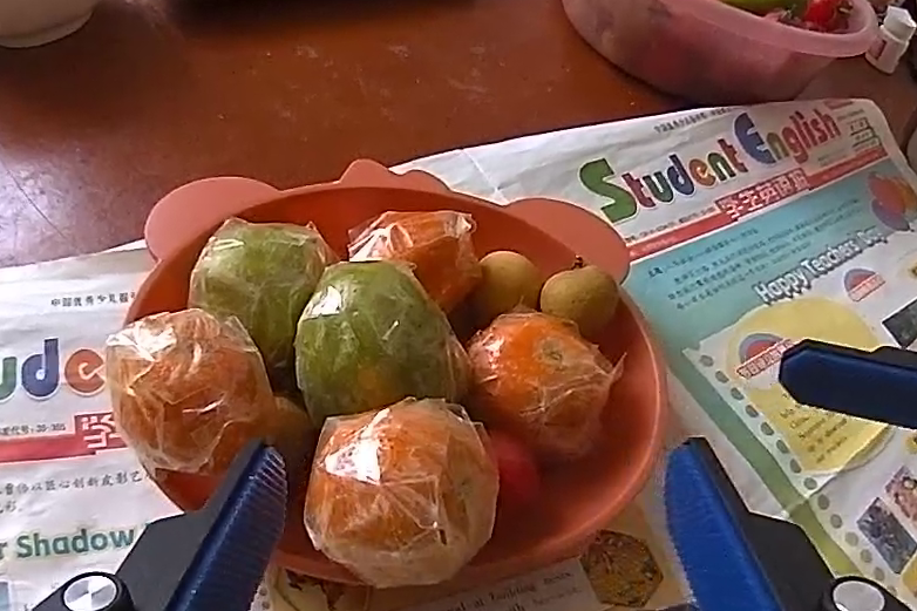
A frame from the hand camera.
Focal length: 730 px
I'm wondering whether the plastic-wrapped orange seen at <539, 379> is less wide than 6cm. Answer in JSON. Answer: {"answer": true}
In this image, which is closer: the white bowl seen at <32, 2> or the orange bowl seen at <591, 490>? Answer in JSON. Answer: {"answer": "orange bowl"}
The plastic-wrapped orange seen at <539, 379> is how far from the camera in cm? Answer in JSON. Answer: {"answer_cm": 19.3}
